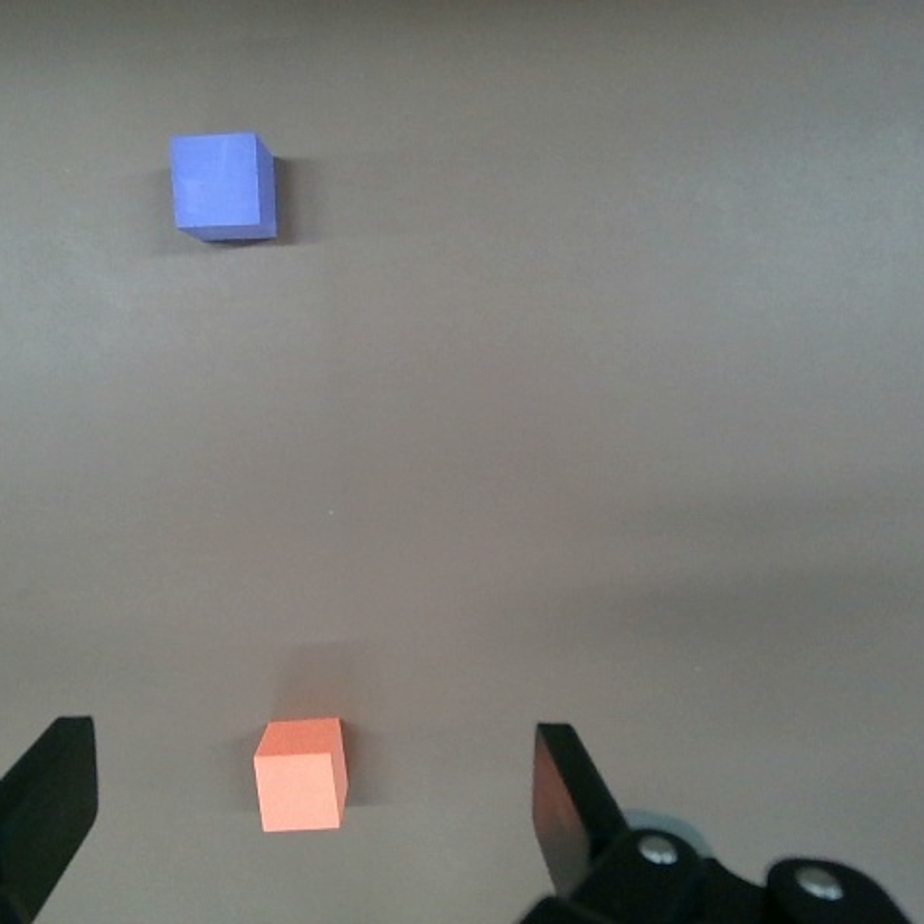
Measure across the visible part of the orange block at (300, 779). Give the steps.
Real span ≈ 8.1 cm
Opposite edges: (296, 720), (305, 828)
Span in the image = sqrt((305 - 296)^2 + (828 - 720)^2) = 108 px
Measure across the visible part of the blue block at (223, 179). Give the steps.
Real span ≈ 6.9 cm
Opposite edges: (221, 136), (226, 240)
Span in the image = sqrt((226 - 221)^2 + (240 - 136)^2) = 104 px
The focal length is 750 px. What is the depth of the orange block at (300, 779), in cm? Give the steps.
Depth = focal length * real span / span in the image = 750 * 8.1 / 108 = 56.2 cm
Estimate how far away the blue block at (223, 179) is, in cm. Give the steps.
Depth = focal length * real span / span in the image = 750 * 6.9 / 104 = 49.8 cm
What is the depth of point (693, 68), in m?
0.531
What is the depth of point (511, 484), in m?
0.584
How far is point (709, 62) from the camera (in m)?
0.530
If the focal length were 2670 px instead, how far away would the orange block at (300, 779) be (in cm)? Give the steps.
Depth = focal length * real span / span in the image = 2670 * 8.1 / 108 = 200.2 cm
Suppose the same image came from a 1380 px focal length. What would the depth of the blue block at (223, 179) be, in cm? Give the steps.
Depth = focal length * real span / span in the image = 1380 * 6.9 / 104 = 91.6 cm
